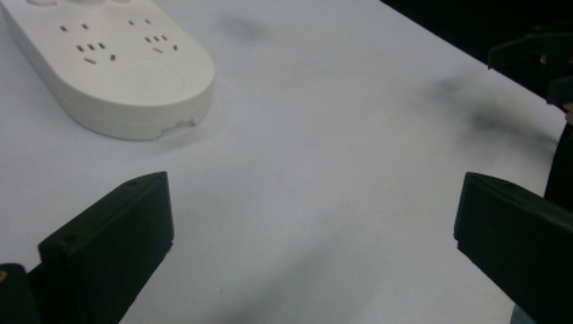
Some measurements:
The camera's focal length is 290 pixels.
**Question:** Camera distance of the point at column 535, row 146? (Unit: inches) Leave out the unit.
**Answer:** 14.2

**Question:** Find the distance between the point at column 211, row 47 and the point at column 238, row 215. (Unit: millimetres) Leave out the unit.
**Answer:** 188

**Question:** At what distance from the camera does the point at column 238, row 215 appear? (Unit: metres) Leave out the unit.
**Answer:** 0.173

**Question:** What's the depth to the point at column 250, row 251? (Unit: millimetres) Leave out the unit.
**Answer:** 161

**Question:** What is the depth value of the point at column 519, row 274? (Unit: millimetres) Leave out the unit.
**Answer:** 69

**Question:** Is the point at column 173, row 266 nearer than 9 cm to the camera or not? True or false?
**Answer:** False.

